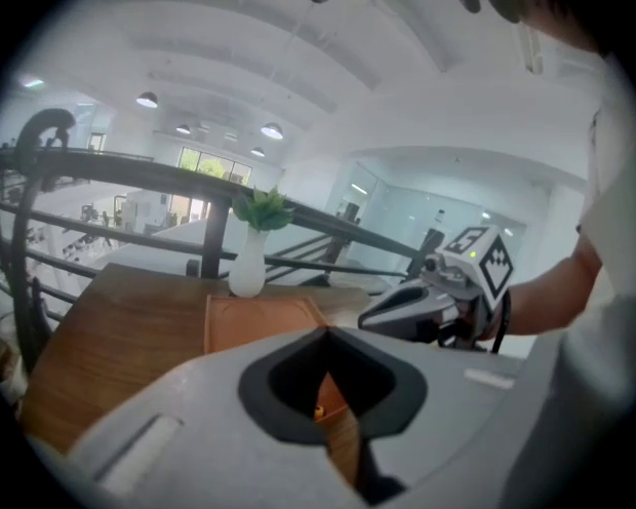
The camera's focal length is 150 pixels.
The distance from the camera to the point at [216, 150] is 4.69 m.
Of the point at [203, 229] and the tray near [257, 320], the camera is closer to the tray near [257, 320].
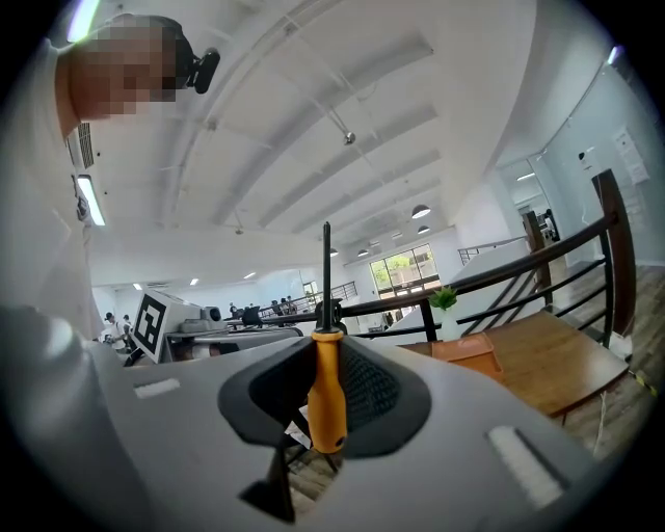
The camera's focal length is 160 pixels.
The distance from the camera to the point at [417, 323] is 2.12 m.
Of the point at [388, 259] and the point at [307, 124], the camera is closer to the point at [307, 124].
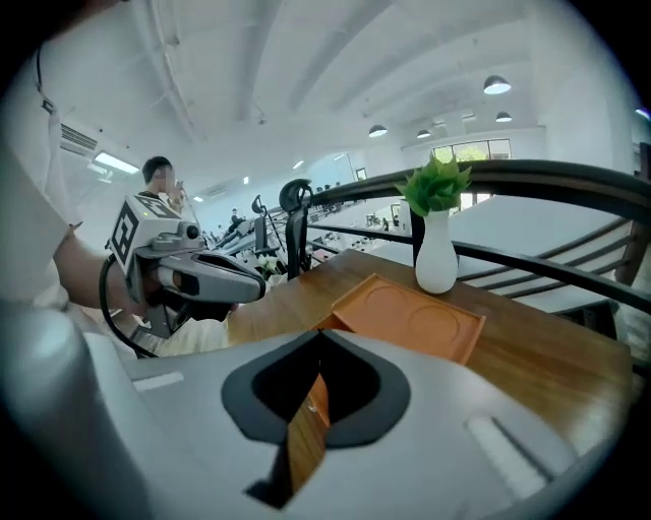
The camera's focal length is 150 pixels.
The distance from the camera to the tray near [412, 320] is 0.24 m.
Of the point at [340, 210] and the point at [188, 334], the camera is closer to the point at [188, 334].
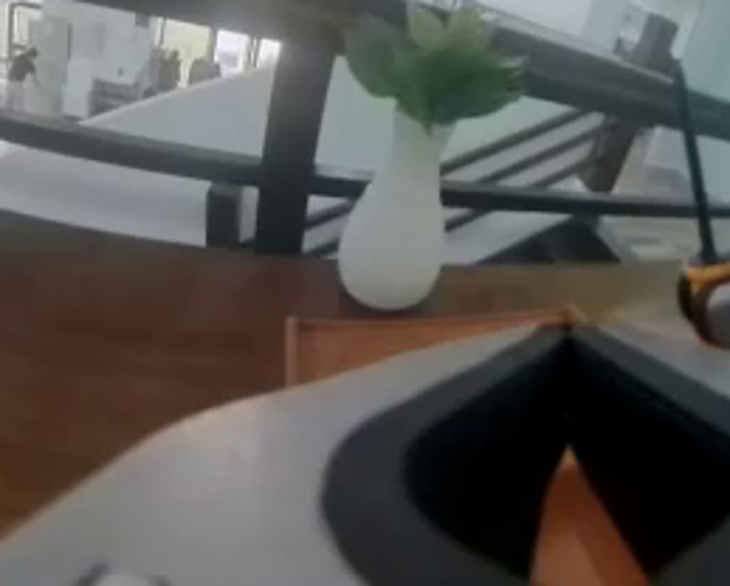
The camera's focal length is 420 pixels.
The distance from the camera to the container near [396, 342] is 0.35 m.
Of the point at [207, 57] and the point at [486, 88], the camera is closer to the point at [486, 88].
